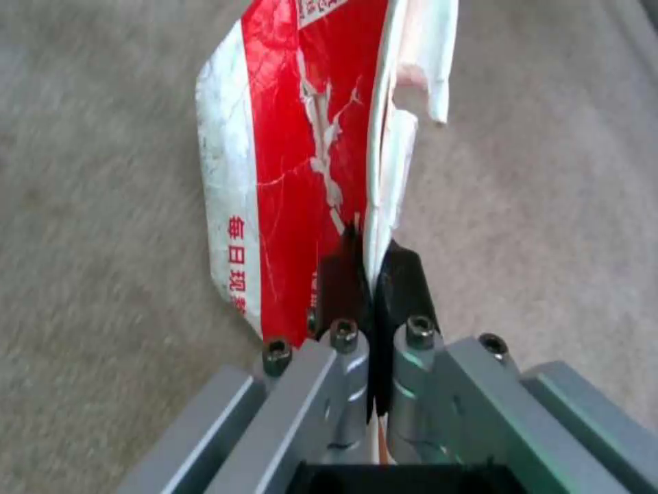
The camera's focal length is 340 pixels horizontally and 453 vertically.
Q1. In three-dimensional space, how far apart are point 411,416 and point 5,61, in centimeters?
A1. 18 cm

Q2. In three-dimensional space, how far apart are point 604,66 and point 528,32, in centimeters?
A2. 16 cm

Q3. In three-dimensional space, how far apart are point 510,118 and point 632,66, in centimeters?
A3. 31 cm

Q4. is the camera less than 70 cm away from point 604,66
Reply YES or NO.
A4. YES

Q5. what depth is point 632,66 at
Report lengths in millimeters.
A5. 450 mm

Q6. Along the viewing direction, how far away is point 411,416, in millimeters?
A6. 93 mm

